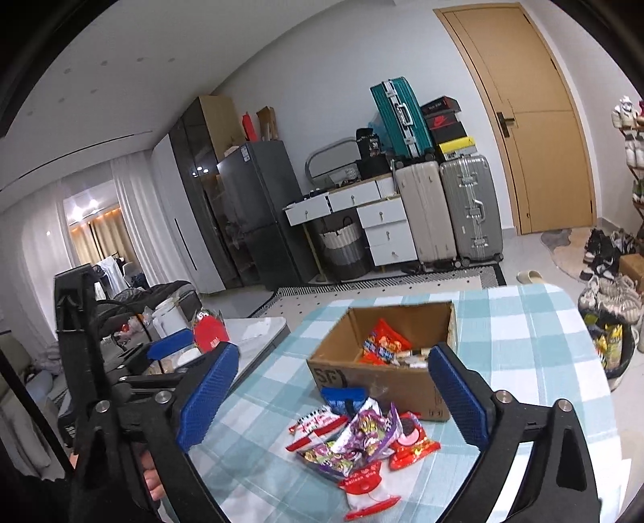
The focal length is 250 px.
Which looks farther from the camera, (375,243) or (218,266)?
(218,266)

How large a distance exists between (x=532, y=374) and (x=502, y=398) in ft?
1.220

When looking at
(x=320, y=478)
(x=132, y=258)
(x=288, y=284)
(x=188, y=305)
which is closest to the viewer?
(x=320, y=478)

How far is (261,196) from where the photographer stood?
2.316 m

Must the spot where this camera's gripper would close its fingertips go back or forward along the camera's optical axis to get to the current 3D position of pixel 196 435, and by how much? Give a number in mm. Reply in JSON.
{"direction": "back", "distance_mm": 65}

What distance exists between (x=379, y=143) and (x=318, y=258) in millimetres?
1306

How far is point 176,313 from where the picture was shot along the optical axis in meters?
1.042

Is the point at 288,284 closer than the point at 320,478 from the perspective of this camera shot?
No

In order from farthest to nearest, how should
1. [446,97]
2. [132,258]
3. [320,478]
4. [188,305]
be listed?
[132,258] → [188,305] → [446,97] → [320,478]

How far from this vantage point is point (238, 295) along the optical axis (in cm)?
314.8

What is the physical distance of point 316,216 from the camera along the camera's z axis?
219.9 cm

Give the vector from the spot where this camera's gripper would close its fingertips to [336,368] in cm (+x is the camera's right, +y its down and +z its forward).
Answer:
(0.4, 9.5, 21.6)

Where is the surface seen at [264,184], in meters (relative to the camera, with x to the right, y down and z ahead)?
(-0.673, -0.925, 2.252)

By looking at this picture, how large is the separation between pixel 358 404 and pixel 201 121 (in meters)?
3.307

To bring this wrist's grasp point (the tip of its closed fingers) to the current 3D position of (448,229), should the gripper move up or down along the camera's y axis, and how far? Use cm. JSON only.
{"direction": "up", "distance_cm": 41.3}

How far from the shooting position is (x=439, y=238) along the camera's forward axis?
5.878 ft

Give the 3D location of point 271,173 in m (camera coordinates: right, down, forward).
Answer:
(-0.630, -1.065, 2.305)

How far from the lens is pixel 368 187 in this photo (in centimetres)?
186.9

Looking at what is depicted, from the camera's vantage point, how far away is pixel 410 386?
11.52 inches

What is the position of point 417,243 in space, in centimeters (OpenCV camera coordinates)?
(68.2, -28.4, 190.1)

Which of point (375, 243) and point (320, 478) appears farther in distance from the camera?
point (375, 243)

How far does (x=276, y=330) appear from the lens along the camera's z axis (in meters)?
1.035

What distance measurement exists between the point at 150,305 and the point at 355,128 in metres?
2.427

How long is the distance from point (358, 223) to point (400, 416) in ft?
6.678

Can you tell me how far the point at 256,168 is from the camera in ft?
7.176

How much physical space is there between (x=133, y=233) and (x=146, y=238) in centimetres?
26.2

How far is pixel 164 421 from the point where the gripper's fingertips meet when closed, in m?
0.093
